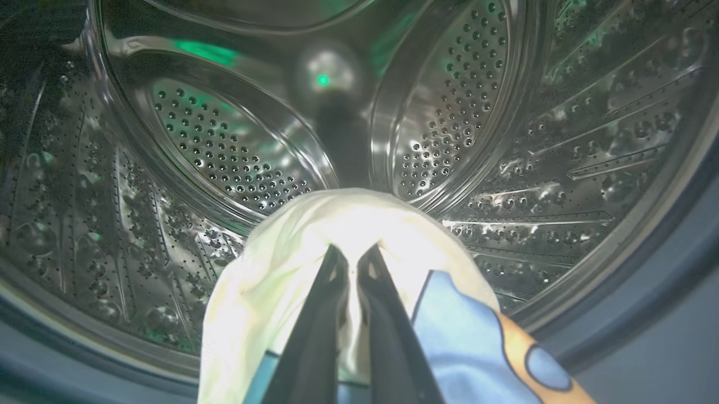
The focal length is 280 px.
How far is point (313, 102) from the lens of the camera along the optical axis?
1.082 ft

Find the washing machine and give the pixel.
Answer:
(225,156)

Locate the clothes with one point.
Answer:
(269, 280)
